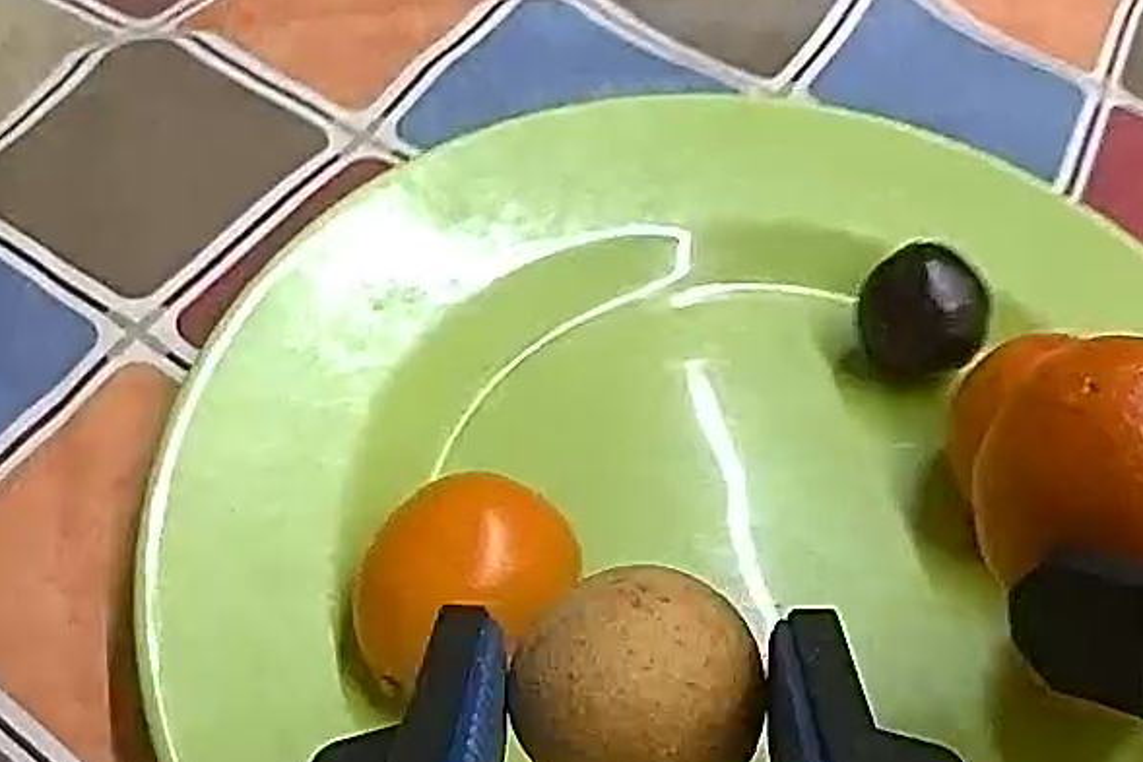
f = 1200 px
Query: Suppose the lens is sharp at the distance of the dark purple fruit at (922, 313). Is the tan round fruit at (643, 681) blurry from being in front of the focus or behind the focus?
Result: in front of the focus
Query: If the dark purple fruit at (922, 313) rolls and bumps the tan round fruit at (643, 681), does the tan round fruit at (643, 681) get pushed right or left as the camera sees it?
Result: left
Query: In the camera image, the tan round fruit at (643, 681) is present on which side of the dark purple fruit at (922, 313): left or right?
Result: left
